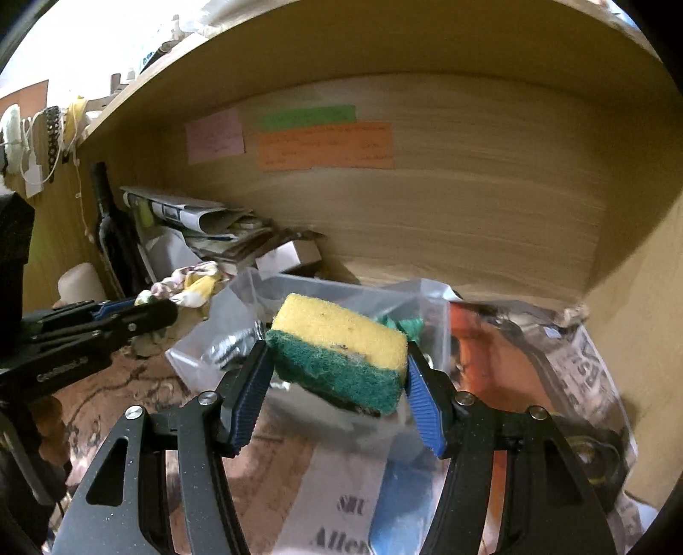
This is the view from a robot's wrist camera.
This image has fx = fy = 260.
**How far back from the lens is the surface at (246, 87)?**
Around 25.4 cm

**What's the distance from my viewpoint to the surface at (404, 95)?**
Around 25.3 cm

**ok so the surface at (442, 477) and the surface at (376, 263), which one is further away from the camera in this shot**
The surface at (376, 263)

**Nearer to camera: the surface at (416, 385), or the surface at (212, 385)?**
The surface at (416, 385)

